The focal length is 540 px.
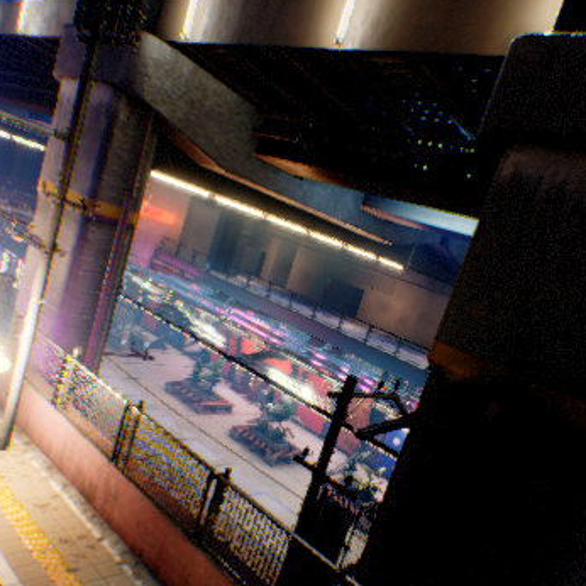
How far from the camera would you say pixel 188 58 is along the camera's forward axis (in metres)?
16.5

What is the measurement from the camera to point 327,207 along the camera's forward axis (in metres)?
20.1

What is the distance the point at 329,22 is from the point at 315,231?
11.3 metres

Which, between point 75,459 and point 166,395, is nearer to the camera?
point 75,459

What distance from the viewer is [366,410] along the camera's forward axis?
33.4m

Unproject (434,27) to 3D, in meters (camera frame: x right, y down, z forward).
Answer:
(2.36, -4.27, 9.37)

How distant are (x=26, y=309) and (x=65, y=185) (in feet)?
24.6

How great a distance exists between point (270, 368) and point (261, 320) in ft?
30.7

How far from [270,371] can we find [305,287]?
1115 inches

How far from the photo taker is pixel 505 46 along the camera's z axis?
27.6 ft

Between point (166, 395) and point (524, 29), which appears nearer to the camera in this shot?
point (524, 29)

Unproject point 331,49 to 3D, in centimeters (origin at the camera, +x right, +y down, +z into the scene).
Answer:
(78, -448, 1092)

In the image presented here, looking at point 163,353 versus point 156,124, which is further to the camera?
point 163,353

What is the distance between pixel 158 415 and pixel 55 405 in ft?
67.9

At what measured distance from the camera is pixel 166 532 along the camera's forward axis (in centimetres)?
843

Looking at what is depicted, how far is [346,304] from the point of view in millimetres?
65034

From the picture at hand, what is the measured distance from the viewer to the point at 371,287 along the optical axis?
199 feet

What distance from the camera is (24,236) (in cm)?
1136

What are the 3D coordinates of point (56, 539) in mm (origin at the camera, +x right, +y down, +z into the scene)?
(-3836, 4044, 8849)

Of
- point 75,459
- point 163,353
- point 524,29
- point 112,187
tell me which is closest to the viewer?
point 524,29

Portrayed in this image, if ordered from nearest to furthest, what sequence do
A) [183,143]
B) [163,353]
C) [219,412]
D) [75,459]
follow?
[75,459]
[183,143]
[219,412]
[163,353]

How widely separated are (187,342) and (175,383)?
1082cm

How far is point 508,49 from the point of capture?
763 cm
